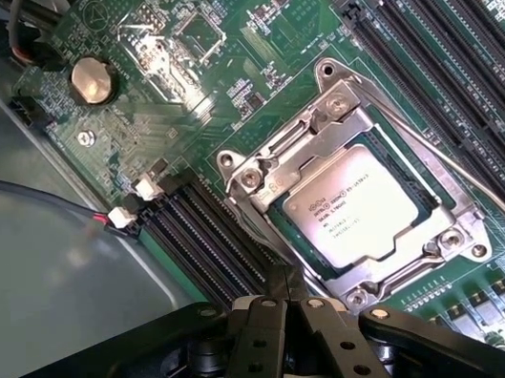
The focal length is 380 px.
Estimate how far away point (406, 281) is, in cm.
15.6
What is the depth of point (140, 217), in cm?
16.7
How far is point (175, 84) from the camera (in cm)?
16.3
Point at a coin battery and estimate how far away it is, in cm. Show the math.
Position in the image: (94, 81)
Edge pixels: (94, 57), (94, 104)
Span in pixels = 104 - 57 = 47 px
Real span: about 2.0 cm
Distance = focal length * real span / span in pixels = 380 * 2.0 / 47 = 16.2 cm
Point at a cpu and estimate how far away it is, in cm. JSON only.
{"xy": [362, 203], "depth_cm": 15.0}
